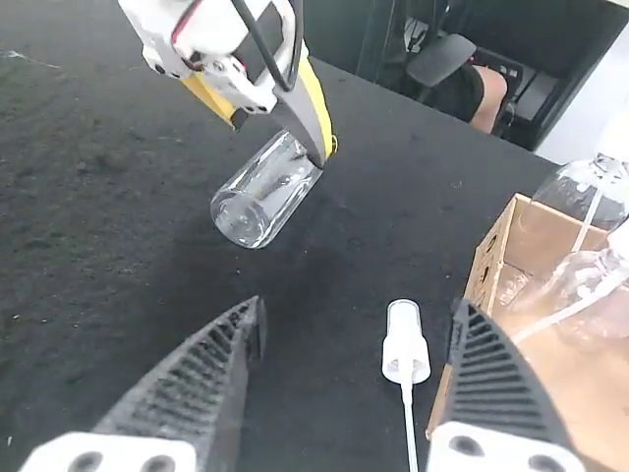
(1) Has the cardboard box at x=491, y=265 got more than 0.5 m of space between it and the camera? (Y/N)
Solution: N
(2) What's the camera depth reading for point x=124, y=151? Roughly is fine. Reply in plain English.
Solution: It's roughly 0.28 m from the lens.
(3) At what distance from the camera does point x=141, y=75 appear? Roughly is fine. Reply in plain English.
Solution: The depth is 0.34 m.
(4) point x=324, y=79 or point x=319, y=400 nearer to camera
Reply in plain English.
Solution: The closer one is point x=319, y=400.
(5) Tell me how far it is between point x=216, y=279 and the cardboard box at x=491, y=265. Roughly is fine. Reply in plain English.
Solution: ~0.14 m
